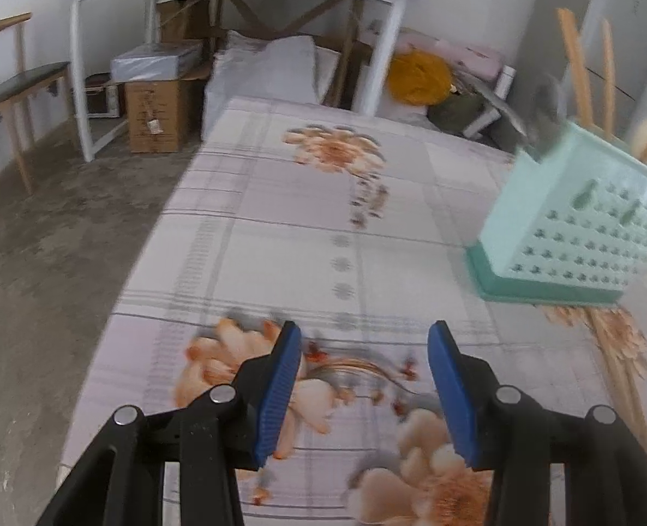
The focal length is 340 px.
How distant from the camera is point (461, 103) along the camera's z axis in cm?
160.6

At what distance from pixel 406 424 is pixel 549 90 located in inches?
7.98

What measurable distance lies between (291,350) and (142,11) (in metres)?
2.332

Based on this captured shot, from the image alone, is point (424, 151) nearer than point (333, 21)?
Yes

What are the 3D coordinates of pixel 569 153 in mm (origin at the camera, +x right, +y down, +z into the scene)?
(138, -62, 144)

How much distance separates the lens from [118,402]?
140 millimetres

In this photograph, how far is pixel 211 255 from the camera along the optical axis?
0.224 m

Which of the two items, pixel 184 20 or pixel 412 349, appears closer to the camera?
pixel 412 349

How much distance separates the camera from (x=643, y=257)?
198 mm

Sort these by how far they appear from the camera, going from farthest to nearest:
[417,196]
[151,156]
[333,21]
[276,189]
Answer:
[333,21]
[151,156]
[417,196]
[276,189]

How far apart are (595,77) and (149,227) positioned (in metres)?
2.096

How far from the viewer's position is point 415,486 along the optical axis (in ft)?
0.435

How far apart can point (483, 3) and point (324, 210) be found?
6.966 feet

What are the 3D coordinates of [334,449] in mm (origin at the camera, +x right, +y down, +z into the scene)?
(3, 90, 145)

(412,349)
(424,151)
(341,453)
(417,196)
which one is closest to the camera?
(341,453)

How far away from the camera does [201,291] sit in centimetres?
20.1

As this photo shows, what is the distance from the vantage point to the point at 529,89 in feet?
4.835

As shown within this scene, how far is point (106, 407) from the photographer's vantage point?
0.136m

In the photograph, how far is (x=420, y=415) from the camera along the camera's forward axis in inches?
6.37

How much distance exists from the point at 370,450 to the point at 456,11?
2.228 meters

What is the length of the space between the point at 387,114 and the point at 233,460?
1700 mm

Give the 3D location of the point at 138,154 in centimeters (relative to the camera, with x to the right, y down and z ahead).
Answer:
(-77.1, -42.8, 117.5)

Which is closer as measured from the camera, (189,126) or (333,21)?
(189,126)
